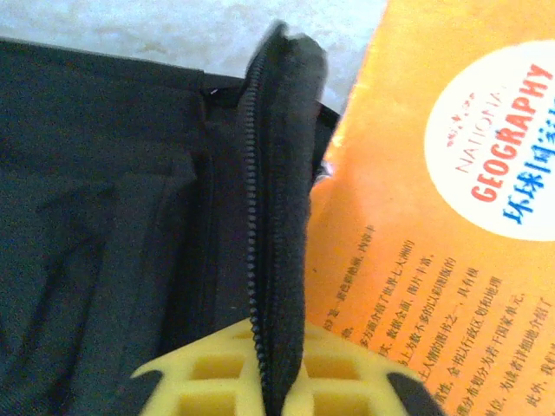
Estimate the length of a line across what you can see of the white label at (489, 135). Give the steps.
Real size ≈ 4.8 cm
Edge pixels: (489, 55), (489, 230)
Size in the image = 230 - 55 = 175 px
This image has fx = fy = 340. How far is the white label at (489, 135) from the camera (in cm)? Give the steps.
Distance from the camera = focal length · real size / size in the image = 340 · 4.8 / 175 = 9.3 cm
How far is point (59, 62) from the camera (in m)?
0.232
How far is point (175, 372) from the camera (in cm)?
6.4
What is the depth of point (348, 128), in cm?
9.8
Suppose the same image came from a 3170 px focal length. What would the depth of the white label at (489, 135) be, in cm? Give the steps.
Distance from the camera = focal length · real size / size in the image = 3170 · 4.8 / 175 = 86.9 cm
